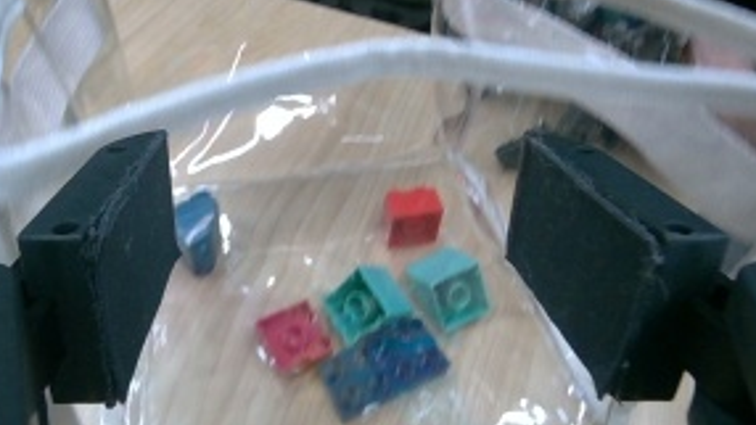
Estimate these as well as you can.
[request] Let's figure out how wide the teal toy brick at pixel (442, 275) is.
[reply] 0.037 meters
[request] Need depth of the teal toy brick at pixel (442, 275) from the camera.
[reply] 0.308 meters
